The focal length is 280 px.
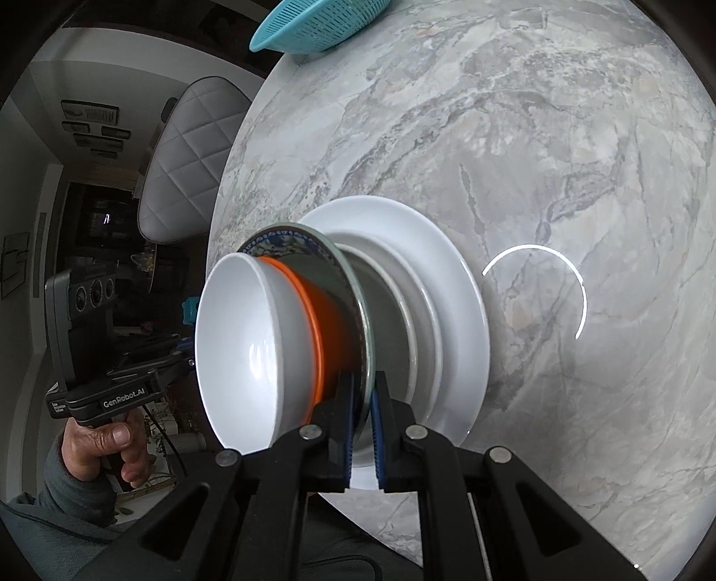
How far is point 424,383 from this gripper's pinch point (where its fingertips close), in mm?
46

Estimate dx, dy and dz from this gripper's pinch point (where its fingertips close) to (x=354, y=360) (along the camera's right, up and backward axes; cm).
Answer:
(-0.4, 1.2, -0.3)

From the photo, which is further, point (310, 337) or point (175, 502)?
point (310, 337)

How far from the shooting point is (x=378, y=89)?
203mm

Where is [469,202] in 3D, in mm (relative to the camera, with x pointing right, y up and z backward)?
(71, 70, -157)

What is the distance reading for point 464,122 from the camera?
0.155 metres

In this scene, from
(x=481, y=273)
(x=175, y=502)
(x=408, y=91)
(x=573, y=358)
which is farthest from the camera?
(x=408, y=91)

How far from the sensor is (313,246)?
0.145 metres

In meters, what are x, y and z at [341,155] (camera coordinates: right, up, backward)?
(-0.017, 0.145, -0.228)

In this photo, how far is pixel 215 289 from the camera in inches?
6.11

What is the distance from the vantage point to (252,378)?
0.557ft

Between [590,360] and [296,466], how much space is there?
0.502 ft

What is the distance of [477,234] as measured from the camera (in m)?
0.155

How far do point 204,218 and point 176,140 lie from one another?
23.9 cm

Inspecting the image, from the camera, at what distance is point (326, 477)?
0.065 m

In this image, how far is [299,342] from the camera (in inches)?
4.47

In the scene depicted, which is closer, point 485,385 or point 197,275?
point 485,385

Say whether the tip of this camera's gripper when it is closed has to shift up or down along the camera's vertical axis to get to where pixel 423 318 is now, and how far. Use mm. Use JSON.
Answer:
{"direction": "up", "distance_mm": 32}

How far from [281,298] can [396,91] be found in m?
0.219

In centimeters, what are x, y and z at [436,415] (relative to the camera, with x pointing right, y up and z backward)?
(4.6, -6.2, -15.0)

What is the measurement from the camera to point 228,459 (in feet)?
0.215

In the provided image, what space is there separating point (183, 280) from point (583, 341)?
3315mm

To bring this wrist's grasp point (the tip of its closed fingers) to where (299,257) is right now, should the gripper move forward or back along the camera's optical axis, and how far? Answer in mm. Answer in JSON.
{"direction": "forward", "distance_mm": 32}

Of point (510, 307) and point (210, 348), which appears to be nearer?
point (510, 307)

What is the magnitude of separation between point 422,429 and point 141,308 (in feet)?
12.448

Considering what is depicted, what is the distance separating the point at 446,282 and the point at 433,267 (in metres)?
0.012

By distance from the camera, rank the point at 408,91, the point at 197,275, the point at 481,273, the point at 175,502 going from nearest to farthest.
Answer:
the point at 175,502
the point at 481,273
the point at 408,91
the point at 197,275
